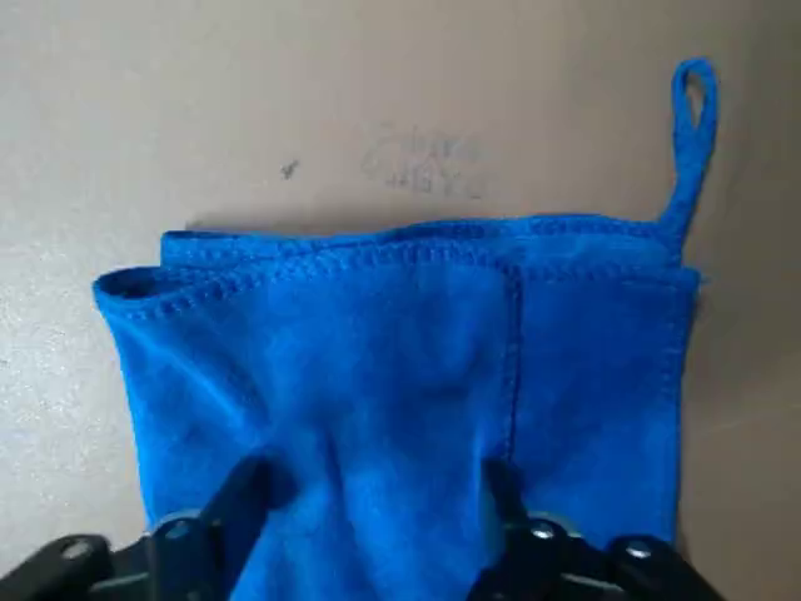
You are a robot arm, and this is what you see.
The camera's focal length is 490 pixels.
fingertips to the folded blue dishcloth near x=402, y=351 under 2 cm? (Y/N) N
